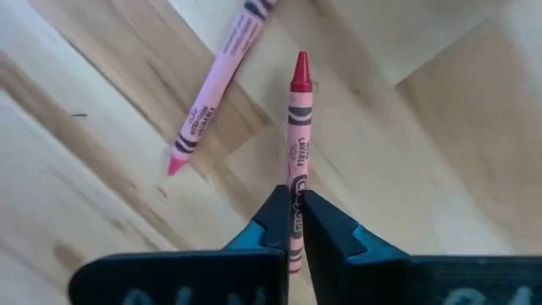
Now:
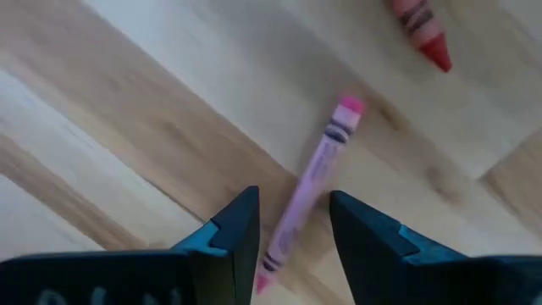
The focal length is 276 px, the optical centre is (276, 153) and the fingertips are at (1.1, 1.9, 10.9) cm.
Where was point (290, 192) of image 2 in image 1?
[207, 68]
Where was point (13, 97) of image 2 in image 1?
out of view
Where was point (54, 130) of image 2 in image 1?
out of view
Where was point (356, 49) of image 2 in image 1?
out of view
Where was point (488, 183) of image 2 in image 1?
[405, 91]
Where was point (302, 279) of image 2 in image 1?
[216, 169]
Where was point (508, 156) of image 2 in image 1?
[428, 64]
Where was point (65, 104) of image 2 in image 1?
out of view
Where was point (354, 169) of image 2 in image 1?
[271, 51]
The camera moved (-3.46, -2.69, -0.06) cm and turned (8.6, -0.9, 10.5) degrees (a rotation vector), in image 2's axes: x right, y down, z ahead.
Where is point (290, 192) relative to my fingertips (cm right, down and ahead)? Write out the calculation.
In image 1: (207, 68)
Lens distortion: small
Corrected for the turn = (207, 68) rotated by (-8.6, 0.9, -10.5) degrees = (203, 125)
Disparity in x = 203 - 290 = -87 px
Pixels from centre = 203 - 276 = -73 px
Depth = (focal length * move right - pixels from centre * move ahead) / disparity = (276 * (-3.46) - (-73) * (-0.06)) / (-87) = (-954.96 - 4.38) / (-87) = -959.34 / (-87) = 11.0 cm
Right of the camera = (x - centre x) * depth / focal length = (290 - 276) * 11.0 / 276 = 0.6 cm
Down from the camera = (y - centre y) * depth / focal length = (192 - 153) * 11.0 / 276 = 1.6 cm
From the fingertips = (right, down, depth) - fingertips = (0.6, 1.6, 11.0) - (1.1, 1.9, 10.9) = (-0.5, -0.3, 0.1) cm
Between the fingers? yes
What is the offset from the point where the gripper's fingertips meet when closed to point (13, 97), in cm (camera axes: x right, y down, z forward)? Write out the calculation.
In image 1: out of view, so can't triangulate
Estimated depth ≈ 11.2 cm
Right of the camera ≈ -10.9 cm
Down from the camera ≈ -2.3 cm
From the fingertips = (right, down, depth) - fingertips = (-10.9, -2.3, 11.2) - (1.1, 1.9, 10.9) = (-12.0, -4.2, 0.3) cm
Between the fingers? no
